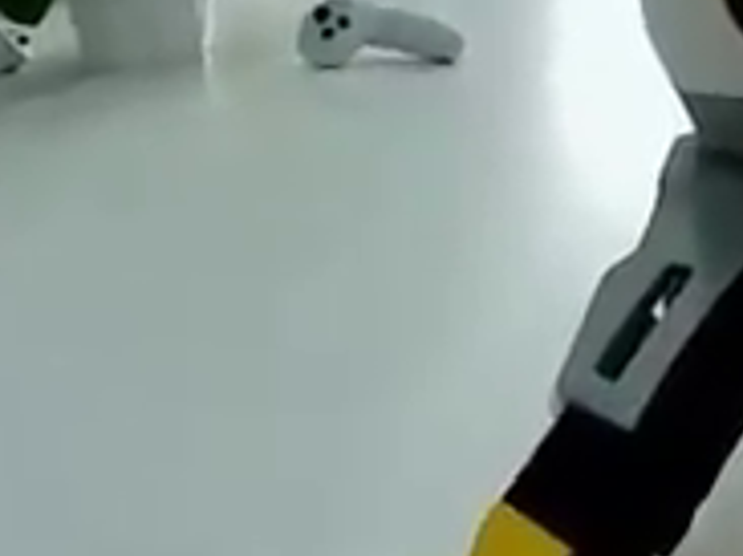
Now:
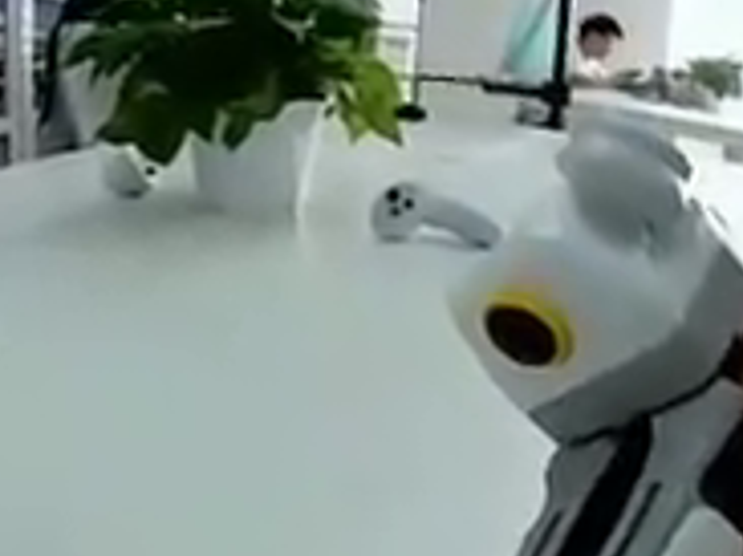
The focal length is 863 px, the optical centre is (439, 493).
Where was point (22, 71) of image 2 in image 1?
out of view
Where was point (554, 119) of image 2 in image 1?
out of view
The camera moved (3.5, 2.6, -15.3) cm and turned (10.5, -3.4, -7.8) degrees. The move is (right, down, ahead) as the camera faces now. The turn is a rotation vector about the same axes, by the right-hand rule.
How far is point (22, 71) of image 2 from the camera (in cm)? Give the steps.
Same point in image 1: out of view, so can't triangulate
Depth by eye ~ 207.1 cm
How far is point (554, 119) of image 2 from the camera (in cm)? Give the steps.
Same point in image 1: out of view, so can't triangulate
Depth by eye ~ 209.8 cm
